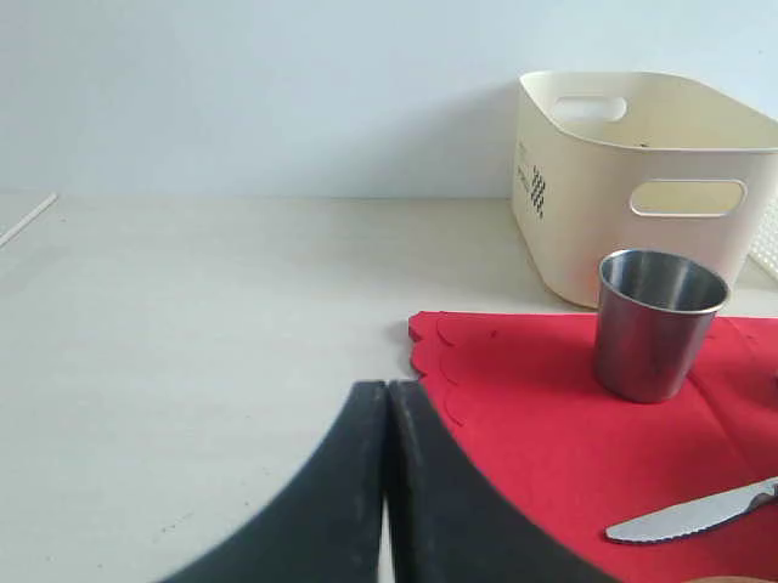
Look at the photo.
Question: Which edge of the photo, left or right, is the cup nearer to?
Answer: right

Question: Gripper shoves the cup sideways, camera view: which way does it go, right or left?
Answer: right

